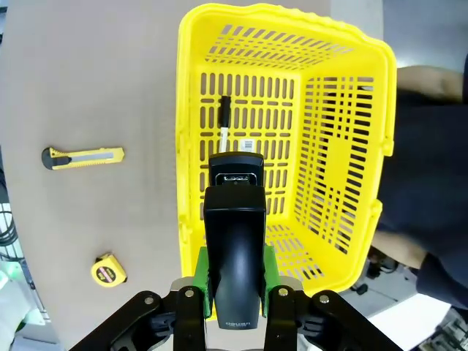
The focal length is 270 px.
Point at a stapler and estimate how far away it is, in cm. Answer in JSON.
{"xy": [234, 242], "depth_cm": 11.1}
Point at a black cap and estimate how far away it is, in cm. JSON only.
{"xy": [224, 121], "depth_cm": 40.7}
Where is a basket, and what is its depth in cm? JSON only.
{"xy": [188, 146], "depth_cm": 23.6}
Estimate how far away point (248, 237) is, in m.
0.11
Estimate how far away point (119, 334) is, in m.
0.08
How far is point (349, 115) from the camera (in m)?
0.34
